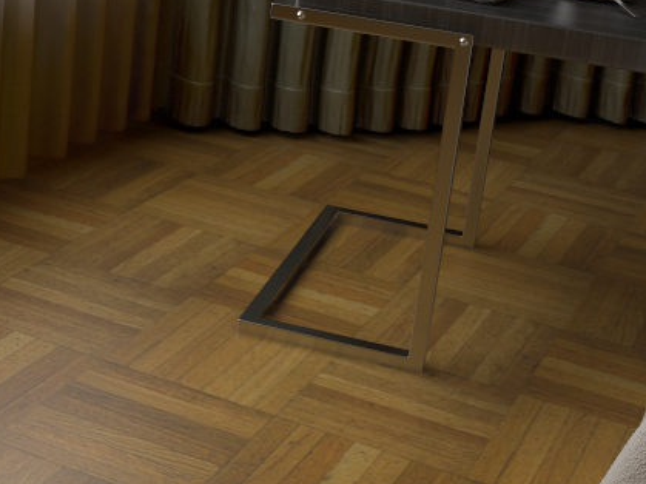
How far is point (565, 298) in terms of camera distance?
2280 millimetres

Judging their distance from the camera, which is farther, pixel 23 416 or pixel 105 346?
pixel 105 346

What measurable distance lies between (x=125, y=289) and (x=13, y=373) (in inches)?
12.9

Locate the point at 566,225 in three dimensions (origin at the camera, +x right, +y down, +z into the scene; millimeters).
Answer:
(460, -33, 2612)

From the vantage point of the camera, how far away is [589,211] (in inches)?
106

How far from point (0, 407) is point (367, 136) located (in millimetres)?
1444

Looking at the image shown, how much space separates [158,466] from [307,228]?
2.81ft

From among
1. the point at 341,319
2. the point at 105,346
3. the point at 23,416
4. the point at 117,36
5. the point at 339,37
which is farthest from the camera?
the point at 339,37

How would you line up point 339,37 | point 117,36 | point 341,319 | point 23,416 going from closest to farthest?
1. point 23,416
2. point 341,319
3. point 117,36
4. point 339,37

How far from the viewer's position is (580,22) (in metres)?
1.81

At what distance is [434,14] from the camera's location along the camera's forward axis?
5.93 feet

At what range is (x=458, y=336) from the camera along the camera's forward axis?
2.09m

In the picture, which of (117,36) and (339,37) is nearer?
(117,36)

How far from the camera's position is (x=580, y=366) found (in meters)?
2.05

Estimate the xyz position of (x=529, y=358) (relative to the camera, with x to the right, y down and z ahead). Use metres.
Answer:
(0.30, 0.17, 2.05)

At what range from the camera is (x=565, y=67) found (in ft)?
10.7

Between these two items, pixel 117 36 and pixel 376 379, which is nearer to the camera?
pixel 376 379

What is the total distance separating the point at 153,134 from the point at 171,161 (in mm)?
165

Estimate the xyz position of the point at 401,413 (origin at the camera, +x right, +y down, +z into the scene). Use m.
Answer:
(0.10, 0.23, 1.84)

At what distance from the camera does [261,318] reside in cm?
202

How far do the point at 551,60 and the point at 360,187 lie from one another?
2.77 ft

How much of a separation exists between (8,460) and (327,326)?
603 millimetres

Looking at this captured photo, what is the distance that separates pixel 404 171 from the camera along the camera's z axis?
2.80 metres
